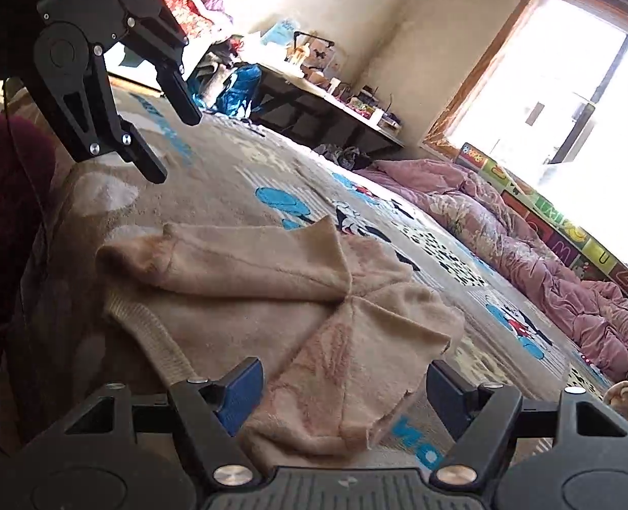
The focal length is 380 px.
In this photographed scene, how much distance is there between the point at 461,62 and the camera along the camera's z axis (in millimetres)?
1939

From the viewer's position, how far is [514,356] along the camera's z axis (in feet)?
1.974

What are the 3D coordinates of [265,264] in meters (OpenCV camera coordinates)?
(-0.042, 0.008, 0.330)

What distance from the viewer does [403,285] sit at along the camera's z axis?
0.494 meters

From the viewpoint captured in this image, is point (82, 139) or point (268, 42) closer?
point (82, 139)

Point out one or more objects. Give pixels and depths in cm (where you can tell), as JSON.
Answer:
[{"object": "rumpled mauve quilt", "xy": [527, 248], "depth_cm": 147.9}, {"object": "cluttered desk", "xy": [330, 95]}, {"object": "beige sweater", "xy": [298, 329], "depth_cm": 30.4}, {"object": "bright wood-framed window", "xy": [600, 99]}]

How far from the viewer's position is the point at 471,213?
1.531 m

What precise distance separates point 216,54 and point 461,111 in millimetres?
1364

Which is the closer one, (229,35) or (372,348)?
(372,348)

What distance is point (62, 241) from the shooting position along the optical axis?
27.9 cm

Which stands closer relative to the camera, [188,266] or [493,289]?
[188,266]

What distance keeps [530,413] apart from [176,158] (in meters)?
0.534

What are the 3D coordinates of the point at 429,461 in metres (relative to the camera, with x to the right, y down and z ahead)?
(0.090, 0.165, 0.260)

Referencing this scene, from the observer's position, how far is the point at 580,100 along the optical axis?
1.556 m

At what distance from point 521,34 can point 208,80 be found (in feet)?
5.904

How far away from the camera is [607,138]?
1.473 m

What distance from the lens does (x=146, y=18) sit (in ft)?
0.669

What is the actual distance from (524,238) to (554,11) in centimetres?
149.3
